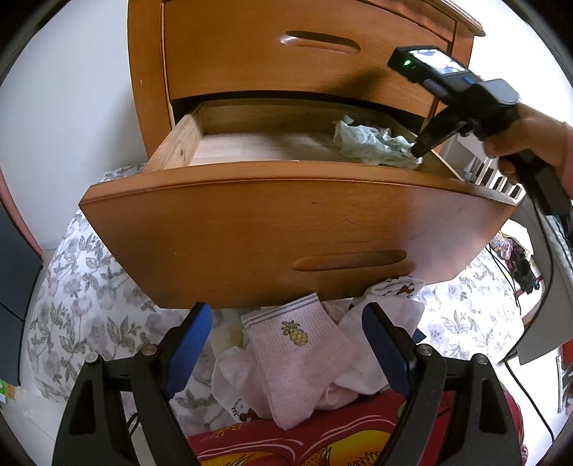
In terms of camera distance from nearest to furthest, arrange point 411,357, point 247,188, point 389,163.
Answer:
point 411,357
point 247,188
point 389,163

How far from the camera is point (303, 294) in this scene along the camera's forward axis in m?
0.203

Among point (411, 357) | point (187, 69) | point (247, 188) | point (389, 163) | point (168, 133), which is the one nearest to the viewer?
point (411, 357)

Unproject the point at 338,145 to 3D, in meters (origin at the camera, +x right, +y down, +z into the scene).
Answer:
(0.087, -0.166, 0.326)

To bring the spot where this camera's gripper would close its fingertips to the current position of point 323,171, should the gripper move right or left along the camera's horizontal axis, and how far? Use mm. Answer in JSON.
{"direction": "right", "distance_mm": 20}

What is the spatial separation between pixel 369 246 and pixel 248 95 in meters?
0.331

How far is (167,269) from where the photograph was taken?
15.0 centimetres

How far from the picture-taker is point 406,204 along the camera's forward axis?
0.124 metres

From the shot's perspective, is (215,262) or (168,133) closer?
(215,262)

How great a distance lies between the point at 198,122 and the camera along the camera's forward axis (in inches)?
11.72

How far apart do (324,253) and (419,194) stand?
0.078 m

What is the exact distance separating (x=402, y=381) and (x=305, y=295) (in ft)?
0.478

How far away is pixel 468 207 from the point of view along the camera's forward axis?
0.131 metres

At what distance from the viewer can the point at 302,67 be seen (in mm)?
202

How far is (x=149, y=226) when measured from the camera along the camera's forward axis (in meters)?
0.114

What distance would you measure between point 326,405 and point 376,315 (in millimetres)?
106

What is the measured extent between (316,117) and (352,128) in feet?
0.282

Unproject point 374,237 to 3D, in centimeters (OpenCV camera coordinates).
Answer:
(6.4, -0.7, 14.8)

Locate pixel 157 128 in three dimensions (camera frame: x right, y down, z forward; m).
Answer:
(-0.172, -0.159, 0.227)

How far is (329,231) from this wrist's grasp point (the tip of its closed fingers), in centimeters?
5.3

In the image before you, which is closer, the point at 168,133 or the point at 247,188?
the point at 247,188

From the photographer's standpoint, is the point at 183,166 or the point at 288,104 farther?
the point at 288,104

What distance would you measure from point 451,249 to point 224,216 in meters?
0.214

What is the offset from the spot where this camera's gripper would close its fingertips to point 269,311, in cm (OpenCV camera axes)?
(-1.4, 2.4, 6.2)

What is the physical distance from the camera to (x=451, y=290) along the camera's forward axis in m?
0.377

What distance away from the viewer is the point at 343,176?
107 mm

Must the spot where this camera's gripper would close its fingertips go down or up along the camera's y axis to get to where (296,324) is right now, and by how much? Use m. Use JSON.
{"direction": "down", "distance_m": 0.034}
